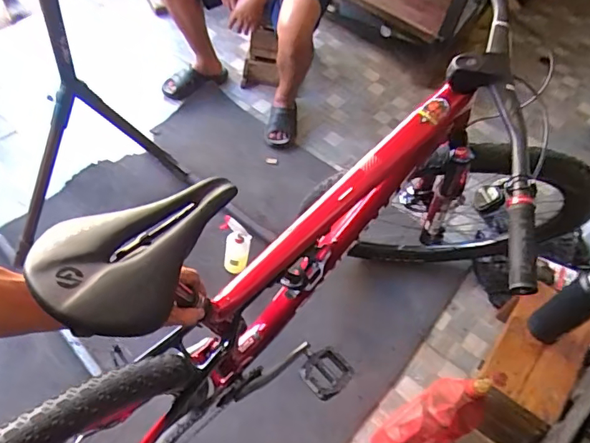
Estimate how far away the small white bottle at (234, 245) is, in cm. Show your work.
Endpoints: (230, 215), (235, 275)
Physical span ≈ 18.8 cm
Span in pixels = √((235 - 230)² + (275 - 215)²) = 60 px
Focal length ≈ 490 px
Distance from the camera = focal length · physical span / span in pixels = 490 · 18.8 / 60 = 153.5 cm
